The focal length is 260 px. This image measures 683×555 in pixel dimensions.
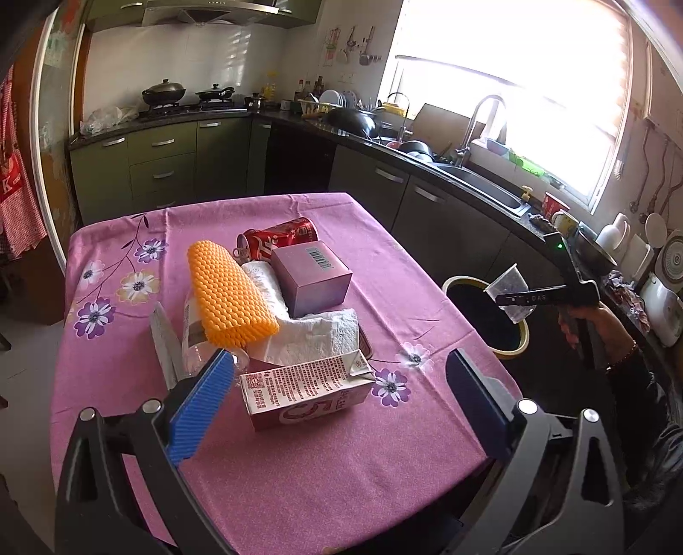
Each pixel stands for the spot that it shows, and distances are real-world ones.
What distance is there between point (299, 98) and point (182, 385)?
1.946 meters

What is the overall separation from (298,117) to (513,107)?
3.994 feet

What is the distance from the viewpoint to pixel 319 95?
5.021 ft

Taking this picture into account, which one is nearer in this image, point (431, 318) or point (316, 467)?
point (316, 467)

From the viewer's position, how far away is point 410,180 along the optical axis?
2.797 ft

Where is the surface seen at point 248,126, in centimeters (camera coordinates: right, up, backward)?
(-61.1, 102.8, -147.2)

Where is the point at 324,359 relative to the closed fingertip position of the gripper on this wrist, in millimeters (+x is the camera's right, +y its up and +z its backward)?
(-12, -33, -87)

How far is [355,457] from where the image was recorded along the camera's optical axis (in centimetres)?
19.9

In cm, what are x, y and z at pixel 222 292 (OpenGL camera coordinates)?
(-10.4, -1.1, -21.7)

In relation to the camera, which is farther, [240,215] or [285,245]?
[240,215]

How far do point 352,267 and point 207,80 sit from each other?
6.739 feet

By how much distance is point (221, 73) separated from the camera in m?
1.408

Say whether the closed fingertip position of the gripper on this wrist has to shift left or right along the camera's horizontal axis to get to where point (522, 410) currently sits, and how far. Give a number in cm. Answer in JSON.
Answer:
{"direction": "right", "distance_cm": 5.8}

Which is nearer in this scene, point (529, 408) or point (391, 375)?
point (529, 408)

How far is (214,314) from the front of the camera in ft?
0.636

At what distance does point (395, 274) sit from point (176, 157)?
1571mm

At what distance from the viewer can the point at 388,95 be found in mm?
1354

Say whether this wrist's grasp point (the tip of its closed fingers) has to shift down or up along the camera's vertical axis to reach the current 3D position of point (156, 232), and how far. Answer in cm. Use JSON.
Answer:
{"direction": "up", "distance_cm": 11.8}

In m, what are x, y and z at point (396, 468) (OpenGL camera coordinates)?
(0.053, -0.175, -0.194)

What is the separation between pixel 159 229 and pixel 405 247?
2.691 feet

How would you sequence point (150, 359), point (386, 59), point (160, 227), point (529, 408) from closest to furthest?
point (529, 408)
point (150, 359)
point (160, 227)
point (386, 59)

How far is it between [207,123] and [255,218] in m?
1.351

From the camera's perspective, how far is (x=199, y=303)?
0.205 meters

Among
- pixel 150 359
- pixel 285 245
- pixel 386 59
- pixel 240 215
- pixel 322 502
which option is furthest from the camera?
pixel 386 59

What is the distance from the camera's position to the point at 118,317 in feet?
0.790

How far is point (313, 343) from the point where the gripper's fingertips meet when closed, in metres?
0.117

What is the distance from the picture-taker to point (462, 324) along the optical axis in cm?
36.5
